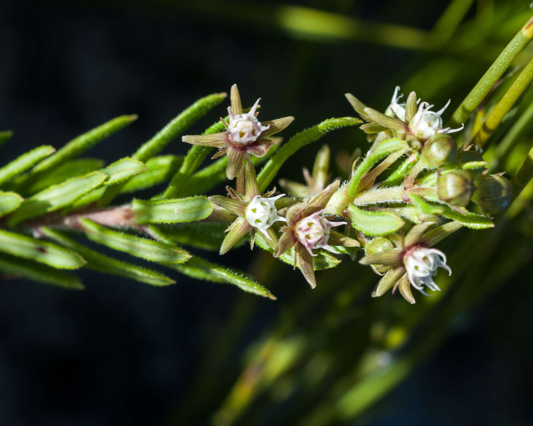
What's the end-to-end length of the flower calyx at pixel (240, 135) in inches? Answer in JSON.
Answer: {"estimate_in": 0.4}
